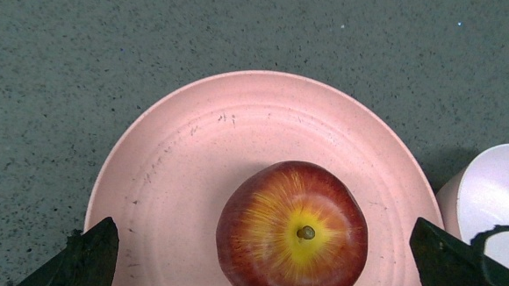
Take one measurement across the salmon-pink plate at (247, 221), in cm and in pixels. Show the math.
Actual size: about 22.4 cm
Endpoints: (85, 221), (440, 221)
Size in the image = 440 - 85 = 355 px
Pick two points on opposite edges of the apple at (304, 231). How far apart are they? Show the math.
Actual size: about 7.5 cm
Endpoints: (229, 281), (354, 199)
Size in the image = sqrt((354 - 229)^2 + (281 - 199)^2) = 149 px
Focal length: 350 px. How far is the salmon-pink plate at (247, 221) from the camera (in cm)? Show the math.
Depth = focal length * actual size / size in the image = 350 * 22.4 / 355 = 22.1 cm
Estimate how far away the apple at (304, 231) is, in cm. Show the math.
Depth = focal length * actual size / size in the image = 350 * 7.5 / 149 = 17.6 cm
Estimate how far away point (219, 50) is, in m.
0.291
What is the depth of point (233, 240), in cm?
17.0
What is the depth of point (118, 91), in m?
0.265
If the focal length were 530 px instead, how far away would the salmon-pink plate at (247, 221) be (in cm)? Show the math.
Depth = focal length * actual size / size in the image = 530 * 22.4 / 355 = 33.4 cm
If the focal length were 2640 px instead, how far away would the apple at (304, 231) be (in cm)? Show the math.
Depth = focal length * actual size / size in the image = 2640 * 7.5 / 149 = 132.9 cm
